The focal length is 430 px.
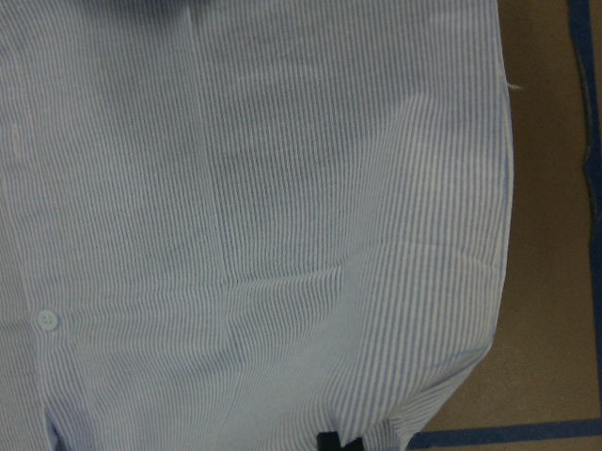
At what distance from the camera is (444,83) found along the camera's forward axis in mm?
207

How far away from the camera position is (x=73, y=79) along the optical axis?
23.9cm

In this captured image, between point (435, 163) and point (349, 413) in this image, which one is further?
point (435, 163)

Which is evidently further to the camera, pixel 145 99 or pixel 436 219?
pixel 145 99

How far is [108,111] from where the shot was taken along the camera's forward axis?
23.9cm

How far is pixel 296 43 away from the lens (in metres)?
0.222

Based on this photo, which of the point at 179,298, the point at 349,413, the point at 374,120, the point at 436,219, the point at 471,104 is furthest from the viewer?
the point at 179,298

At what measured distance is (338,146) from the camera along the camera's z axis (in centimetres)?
22.5

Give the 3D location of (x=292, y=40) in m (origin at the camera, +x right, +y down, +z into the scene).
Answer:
(-0.005, -0.094, 0.222)

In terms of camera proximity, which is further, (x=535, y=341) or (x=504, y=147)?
(x=535, y=341)

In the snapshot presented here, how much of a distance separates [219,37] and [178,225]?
0.103 meters

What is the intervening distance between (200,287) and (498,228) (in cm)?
15.5

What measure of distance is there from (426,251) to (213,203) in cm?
12.2

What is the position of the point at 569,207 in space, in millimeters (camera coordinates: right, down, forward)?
(136, -9, 220)

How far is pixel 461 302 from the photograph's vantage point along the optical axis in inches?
6.22

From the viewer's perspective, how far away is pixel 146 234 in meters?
0.243

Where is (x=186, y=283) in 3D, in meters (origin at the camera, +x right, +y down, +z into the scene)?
(-0.065, 0.033, 0.243)

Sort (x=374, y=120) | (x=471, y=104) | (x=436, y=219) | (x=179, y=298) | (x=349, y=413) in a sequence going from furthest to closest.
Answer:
(x=179, y=298), (x=374, y=120), (x=471, y=104), (x=436, y=219), (x=349, y=413)

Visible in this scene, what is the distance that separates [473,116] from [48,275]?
0.245 m

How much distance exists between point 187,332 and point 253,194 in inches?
3.43

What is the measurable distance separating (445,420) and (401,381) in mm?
121

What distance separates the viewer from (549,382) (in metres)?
0.234

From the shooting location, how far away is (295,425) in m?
0.159
